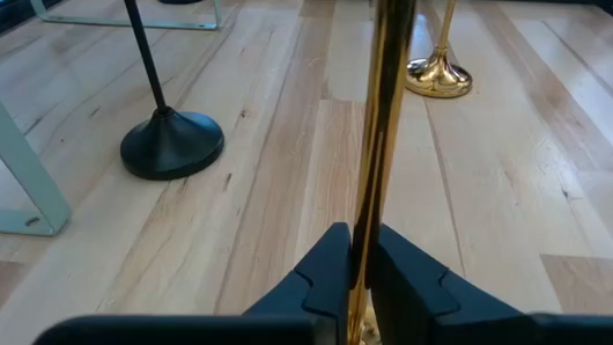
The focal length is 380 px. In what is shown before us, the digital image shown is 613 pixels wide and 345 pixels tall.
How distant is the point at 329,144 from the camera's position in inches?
10.89

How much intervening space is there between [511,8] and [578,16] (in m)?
0.087

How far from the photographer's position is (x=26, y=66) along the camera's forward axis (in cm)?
37.5

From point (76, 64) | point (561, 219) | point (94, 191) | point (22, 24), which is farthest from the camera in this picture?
point (22, 24)

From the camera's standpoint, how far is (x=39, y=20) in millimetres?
468

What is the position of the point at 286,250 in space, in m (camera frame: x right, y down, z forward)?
(-0.011, 0.043, 0.205)

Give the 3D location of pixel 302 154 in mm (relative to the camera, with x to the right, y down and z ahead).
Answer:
(-3, -13, 269)

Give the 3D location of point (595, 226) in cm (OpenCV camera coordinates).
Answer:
(17.2, 3.2, 21.2)

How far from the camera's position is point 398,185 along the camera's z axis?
0.242m

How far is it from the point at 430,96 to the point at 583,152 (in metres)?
0.125

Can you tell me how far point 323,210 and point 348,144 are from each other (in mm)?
68

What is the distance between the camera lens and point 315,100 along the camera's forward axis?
32.4cm

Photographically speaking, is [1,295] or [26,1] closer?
[1,295]

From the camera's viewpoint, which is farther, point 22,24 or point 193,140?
point 22,24

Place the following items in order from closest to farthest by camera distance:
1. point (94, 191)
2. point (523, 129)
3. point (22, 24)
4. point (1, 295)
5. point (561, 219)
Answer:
1. point (1, 295)
2. point (561, 219)
3. point (94, 191)
4. point (523, 129)
5. point (22, 24)

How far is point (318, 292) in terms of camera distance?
0.065 m

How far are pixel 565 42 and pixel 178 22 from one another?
46.1cm

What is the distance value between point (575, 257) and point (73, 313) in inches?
10.22

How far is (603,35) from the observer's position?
0.438m

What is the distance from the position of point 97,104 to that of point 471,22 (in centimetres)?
43.4

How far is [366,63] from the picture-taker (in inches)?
14.90

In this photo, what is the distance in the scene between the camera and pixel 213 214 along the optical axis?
22.7 cm
